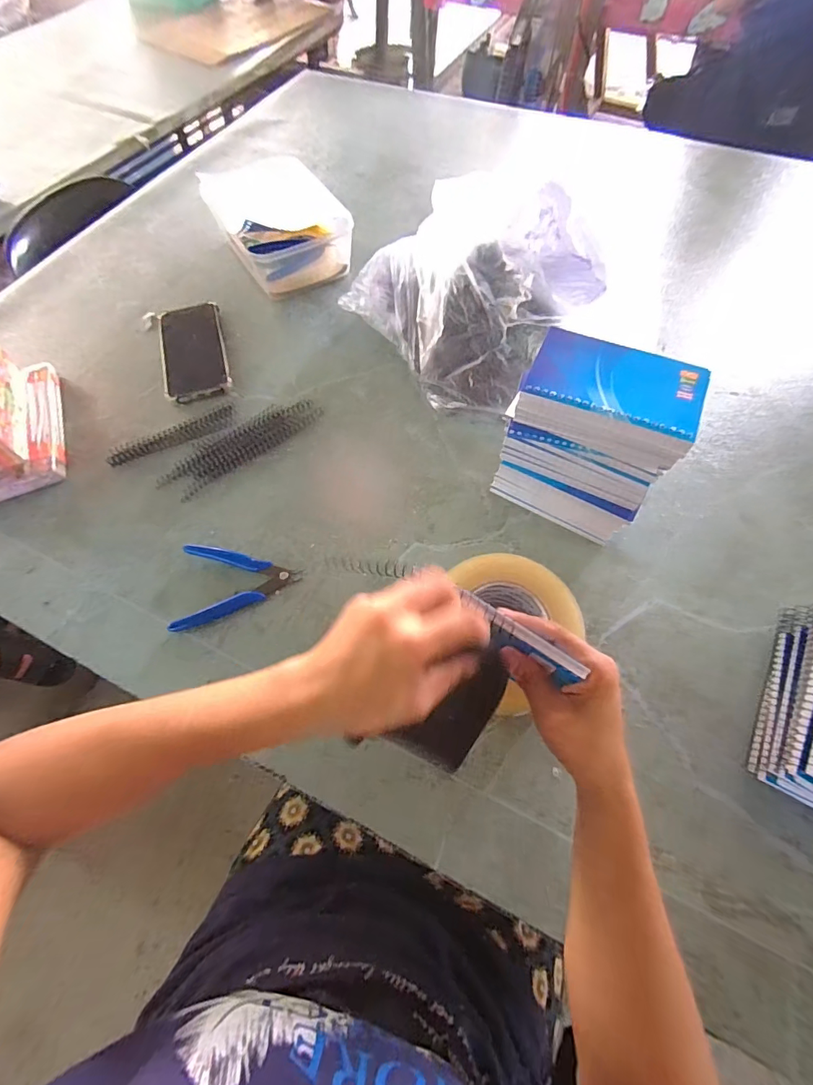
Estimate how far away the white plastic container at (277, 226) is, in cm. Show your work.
Edges: (248, 164), (325, 283)
Actual size ≈ 20.9 cm
Size in pixels = √((325 - 248)² + (283 - 164)²) = 142 px
Focal length ≈ 450 px
Distance = focal length · actual size / size in pixels = 450 · 20.9 / 142 = 66.2 cm
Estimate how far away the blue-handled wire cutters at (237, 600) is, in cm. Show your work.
Edges: (167, 630), (297, 573)
Actual size ≈ 14.0 cm
Size in pixels = √((297 - 167)² + (630 - 573)²) = 142 px
Distance = focal length · actual size / size in pixels = 450 · 14.0 / 142 = 44.4 cm
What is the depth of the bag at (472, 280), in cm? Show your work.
Edges: (564, 189), (409, 368)
Actual size ≈ 28.7 cm
Size in pixels = √((564 - 409)² + (368 - 189)²) = 237 px
Distance = focal length · actual size / size in pixels = 450 · 28.7 / 237 = 54.5 cm
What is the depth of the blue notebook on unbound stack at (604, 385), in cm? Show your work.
Edges: (535, 358), (703, 407)
Actual size ≈ 13.5 cm
Size in pixels = √((703 - 535)² + (407 - 358)²) = 175 px
Distance = focal length · actual size / size in pixels = 450 · 13.5 / 175 = 34.7 cm
